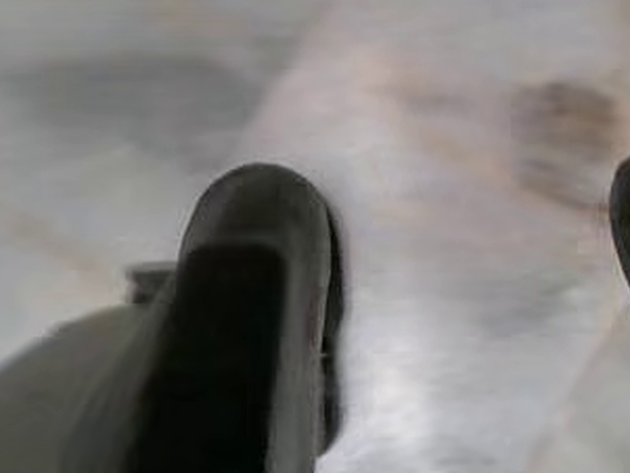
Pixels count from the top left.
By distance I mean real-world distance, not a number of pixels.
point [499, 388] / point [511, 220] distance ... 130 mm.
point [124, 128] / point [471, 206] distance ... 270 mm.
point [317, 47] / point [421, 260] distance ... 181 mm.
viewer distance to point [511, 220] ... 641 mm.
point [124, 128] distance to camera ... 636 mm.
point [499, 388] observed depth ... 654 mm.
